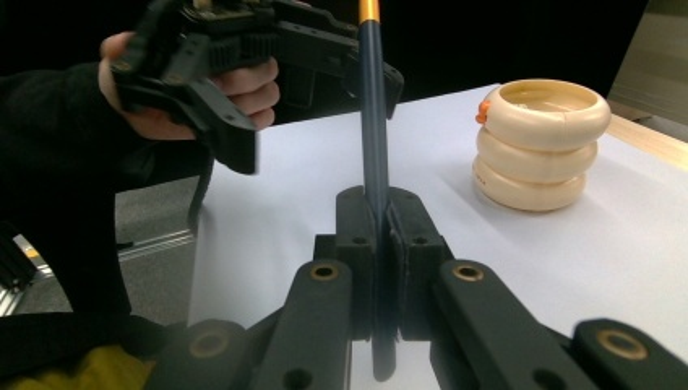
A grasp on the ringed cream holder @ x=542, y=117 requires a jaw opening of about 4.0 in.
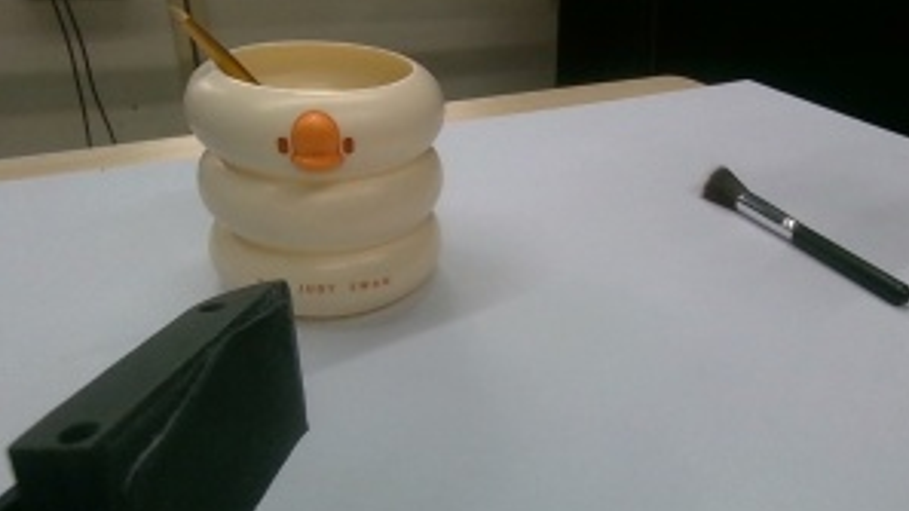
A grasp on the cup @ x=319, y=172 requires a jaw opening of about 3.8 in.
